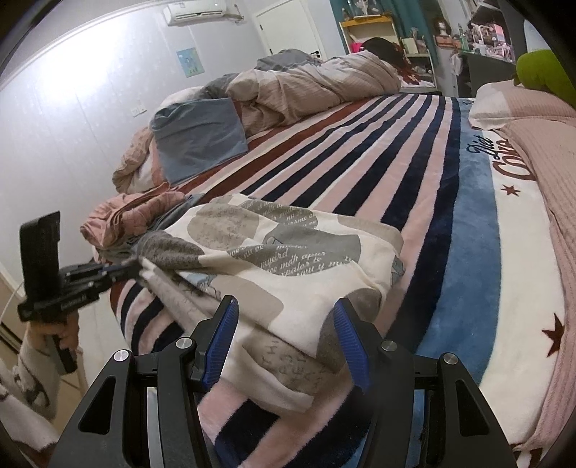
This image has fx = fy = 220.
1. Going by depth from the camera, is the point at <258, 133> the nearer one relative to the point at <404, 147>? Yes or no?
no
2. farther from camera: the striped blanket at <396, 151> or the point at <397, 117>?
the point at <397, 117>
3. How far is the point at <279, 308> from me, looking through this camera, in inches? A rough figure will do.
~5 inches
